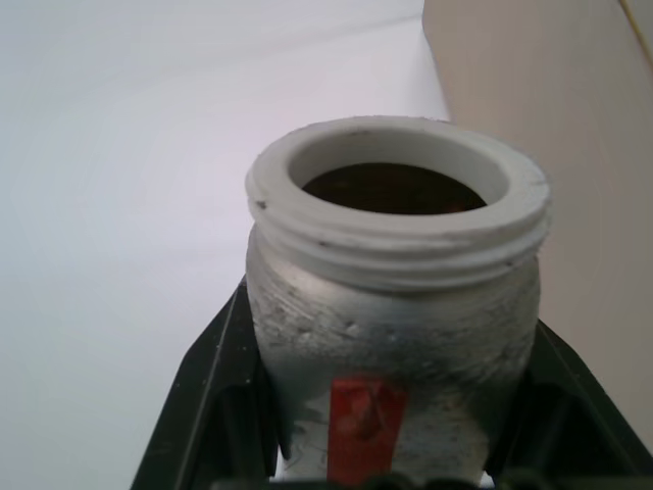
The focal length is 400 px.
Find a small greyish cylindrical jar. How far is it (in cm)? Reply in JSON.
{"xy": [380, 281], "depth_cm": 5.1}
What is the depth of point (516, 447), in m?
0.065
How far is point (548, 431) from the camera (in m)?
0.062
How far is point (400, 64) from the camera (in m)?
0.749
